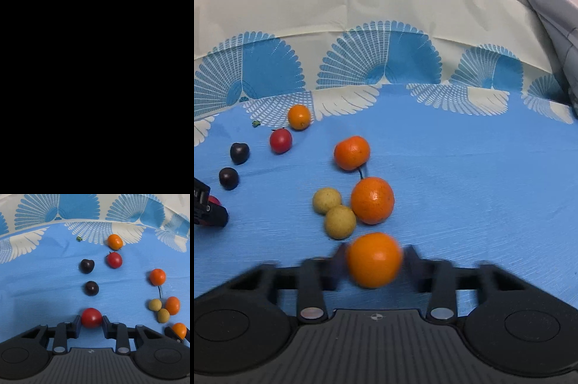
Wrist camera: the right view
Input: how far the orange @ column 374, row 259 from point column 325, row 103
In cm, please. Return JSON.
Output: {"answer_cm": 30.3}
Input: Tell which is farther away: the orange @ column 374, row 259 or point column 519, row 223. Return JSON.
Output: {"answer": "point column 519, row 223"}
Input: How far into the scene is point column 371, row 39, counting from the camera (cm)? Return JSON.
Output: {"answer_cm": 36.5}
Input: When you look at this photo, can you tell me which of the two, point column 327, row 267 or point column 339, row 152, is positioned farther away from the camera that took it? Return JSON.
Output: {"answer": "point column 339, row 152"}
